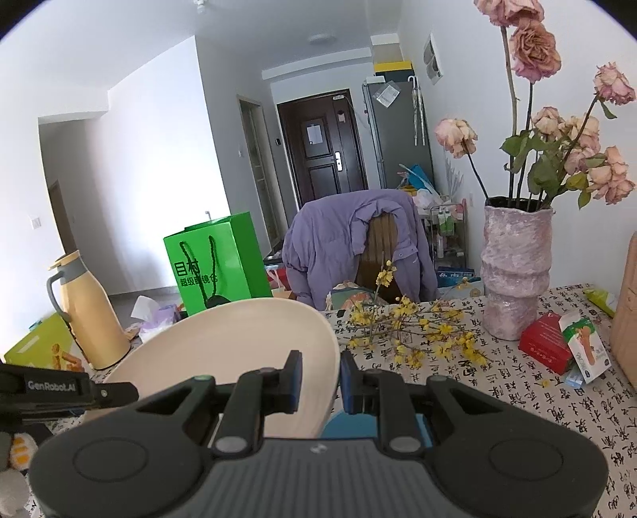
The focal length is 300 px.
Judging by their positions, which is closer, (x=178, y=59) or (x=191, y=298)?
(x=191, y=298)

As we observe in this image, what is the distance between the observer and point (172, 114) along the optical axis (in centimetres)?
242.0

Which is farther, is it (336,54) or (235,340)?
(336,54)

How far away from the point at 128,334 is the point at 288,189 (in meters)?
4.32

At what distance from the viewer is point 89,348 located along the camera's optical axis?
61.0cm

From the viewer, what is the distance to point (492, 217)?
16.56 inches

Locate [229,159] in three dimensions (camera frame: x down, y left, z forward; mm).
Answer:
(-1383, 970, 2886)

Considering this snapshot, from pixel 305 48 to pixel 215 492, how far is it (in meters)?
4.64

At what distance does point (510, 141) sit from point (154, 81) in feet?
11.49

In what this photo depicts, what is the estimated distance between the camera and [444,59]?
140.3cm

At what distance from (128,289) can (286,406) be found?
4.37 m

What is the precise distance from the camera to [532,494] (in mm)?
33

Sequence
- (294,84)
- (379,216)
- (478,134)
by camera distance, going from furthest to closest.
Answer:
(294,84), (478,134), (379,216)

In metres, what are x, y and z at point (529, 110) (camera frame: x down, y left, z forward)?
(-0.222, -0.264, 0.251)

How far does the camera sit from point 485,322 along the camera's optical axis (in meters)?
0.52

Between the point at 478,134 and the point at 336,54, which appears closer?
the point at 478,134

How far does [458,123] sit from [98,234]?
438.5 cm

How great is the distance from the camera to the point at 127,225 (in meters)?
3.10

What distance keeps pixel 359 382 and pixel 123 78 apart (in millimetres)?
4047

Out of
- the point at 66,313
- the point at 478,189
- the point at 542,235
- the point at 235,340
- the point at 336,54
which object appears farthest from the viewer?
the point at 336,54

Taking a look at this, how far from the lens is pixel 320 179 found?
4.84m

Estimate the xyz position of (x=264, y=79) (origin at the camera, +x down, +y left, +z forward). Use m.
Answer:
(-3.362, 0.891, 3.863)

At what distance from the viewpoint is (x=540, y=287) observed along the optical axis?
15.85 inches
